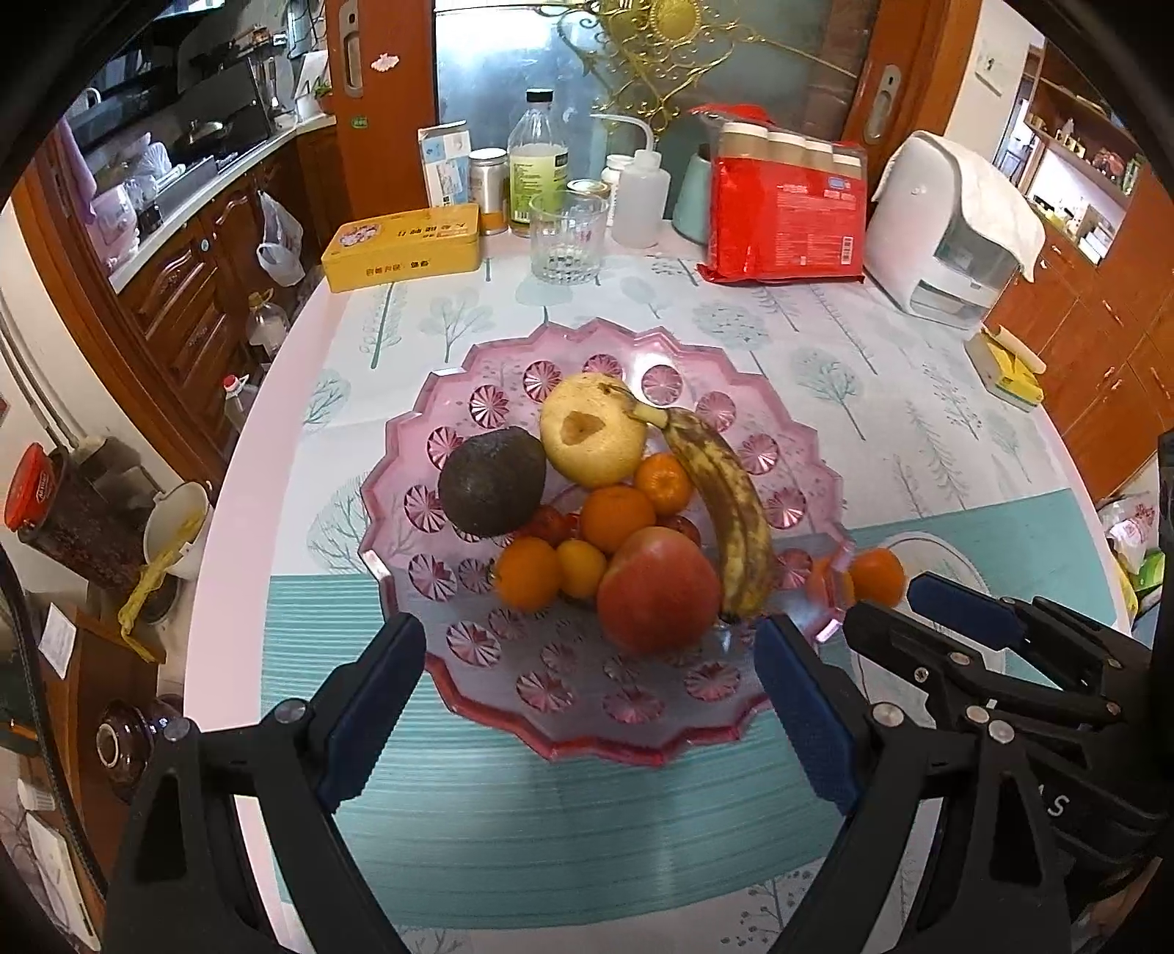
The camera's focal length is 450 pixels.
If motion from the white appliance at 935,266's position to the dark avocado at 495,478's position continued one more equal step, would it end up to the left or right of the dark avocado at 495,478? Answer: left
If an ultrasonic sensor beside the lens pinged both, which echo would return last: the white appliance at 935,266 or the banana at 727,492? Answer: the white appliance
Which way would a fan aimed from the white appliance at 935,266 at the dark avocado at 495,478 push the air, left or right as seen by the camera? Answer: left
